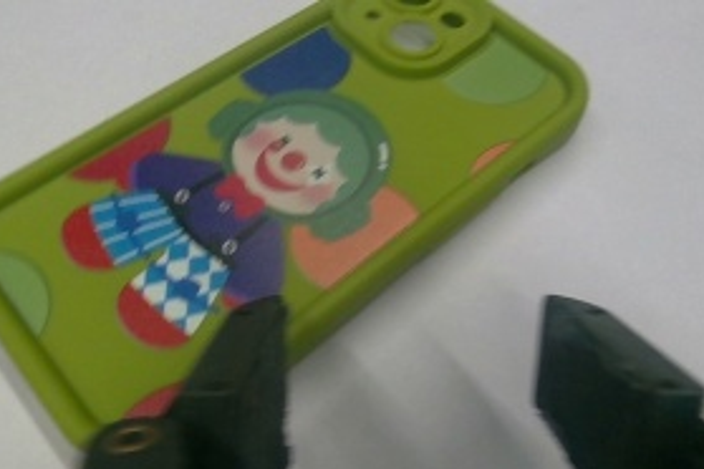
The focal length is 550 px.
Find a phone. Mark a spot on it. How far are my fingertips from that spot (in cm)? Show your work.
Where the fingertips would meet: pixel (408, 334), depth ≈ 11.2 cm
Phone: pixel (281, 177), depth ≈ 13.1 cm
Forward = object depth − fingertip depth = 13.1 − 11.2 = 1.9 cm
Right of the fingertips ≈ -2.9 cm
Down from the fingertips ≈ -3.6 cm
Total distance = √(forward² + right² + down²) = √(1.9² + (-2.9)² + (-3.6)²) = 5.0 cm
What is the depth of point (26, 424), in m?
0.113
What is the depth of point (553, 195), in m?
0.143
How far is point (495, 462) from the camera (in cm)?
11.3
